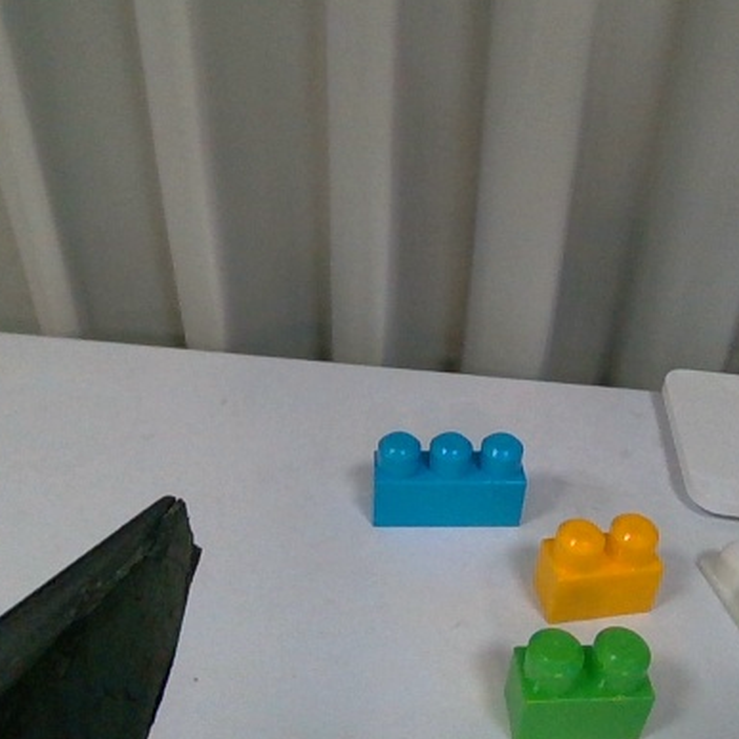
Sideways move to line up with the green brick at pixel column 571, row 692, please. In cm, please. Reply in plain English.
Around 5.7 cm right.
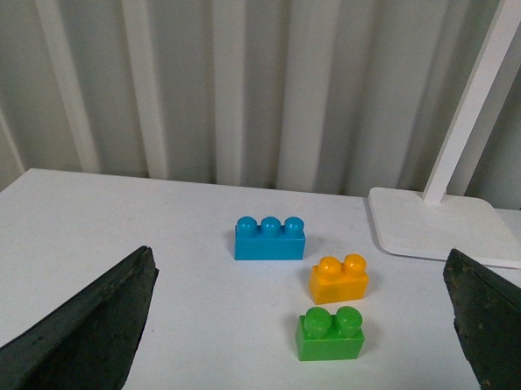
Sideways move to line up with the blue brick at pixel column 268, row 241, please. In cm, please. Reply in plain English.
Around 0.3 cm left.
